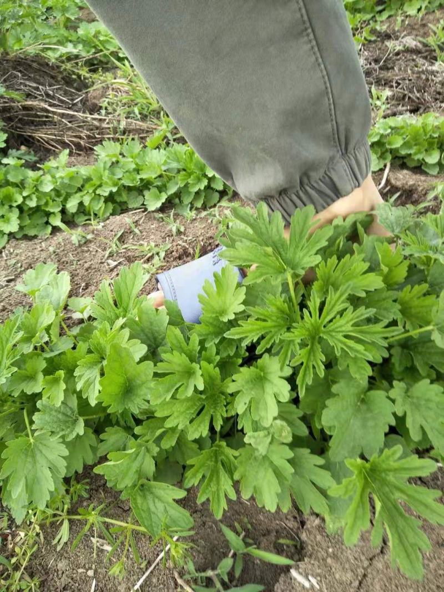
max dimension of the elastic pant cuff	11.8 cm
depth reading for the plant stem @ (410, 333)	56.5 cm
